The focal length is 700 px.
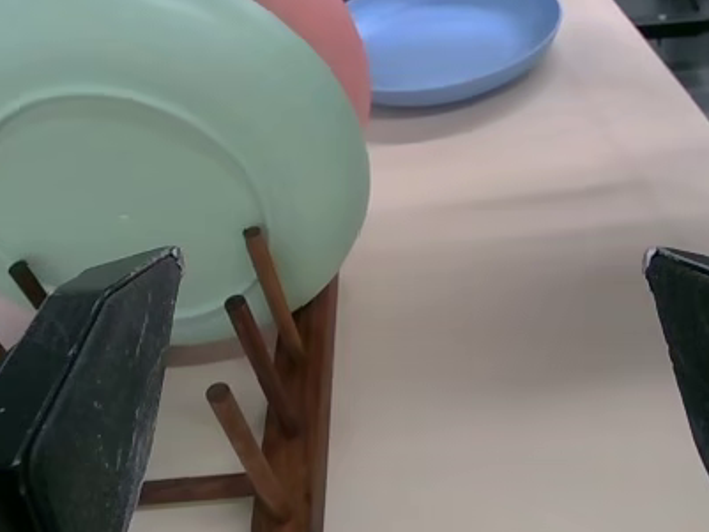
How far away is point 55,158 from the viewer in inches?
8.67

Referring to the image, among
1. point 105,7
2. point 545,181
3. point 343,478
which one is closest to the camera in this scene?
point 105,7

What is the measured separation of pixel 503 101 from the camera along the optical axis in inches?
17.96

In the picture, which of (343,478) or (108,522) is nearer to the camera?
(108,522)

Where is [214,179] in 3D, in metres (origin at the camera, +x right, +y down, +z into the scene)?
(-0.046, -0.029, 0.228)

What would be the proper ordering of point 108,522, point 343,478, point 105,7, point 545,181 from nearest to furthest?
point 108,522 < point 105,7 < point 343,478 < point 545,181

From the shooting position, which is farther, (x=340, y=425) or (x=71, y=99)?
(x=340, y=425)

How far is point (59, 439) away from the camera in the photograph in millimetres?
65

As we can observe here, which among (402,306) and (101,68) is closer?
(101,68)

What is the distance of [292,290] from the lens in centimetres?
27.0

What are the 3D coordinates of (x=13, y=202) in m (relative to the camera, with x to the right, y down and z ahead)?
(-0.115, -0.022, 0.233)

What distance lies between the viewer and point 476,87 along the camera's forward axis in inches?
17.78

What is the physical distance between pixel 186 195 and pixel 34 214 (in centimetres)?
5.4

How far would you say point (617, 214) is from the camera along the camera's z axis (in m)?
0.36

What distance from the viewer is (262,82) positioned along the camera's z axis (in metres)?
0.21

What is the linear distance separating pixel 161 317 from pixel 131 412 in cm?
1.6

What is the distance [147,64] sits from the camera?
20.0 centimetres

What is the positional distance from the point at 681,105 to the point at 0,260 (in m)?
0.38

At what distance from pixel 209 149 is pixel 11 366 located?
159 millimetres

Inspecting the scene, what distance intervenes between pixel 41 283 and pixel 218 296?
6.3 cm

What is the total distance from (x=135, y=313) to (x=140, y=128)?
0.14 m

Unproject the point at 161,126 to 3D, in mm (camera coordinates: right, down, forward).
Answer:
(-59, -43, 212)

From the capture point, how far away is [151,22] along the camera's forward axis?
0.644ft
